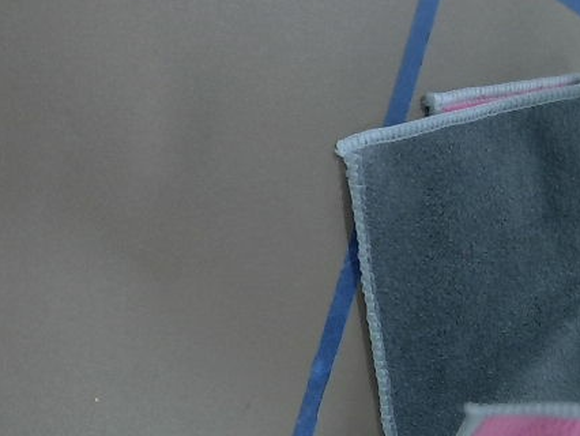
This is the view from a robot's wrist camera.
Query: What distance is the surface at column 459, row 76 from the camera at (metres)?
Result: 0.267 m
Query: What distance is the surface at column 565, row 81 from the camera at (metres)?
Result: 0.297 m
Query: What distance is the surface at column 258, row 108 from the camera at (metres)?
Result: 0.222 m
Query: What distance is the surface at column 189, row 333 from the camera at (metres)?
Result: 0.218 m
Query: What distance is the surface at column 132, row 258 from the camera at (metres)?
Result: 0.204 m
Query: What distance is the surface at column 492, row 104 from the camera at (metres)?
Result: 0.271 m
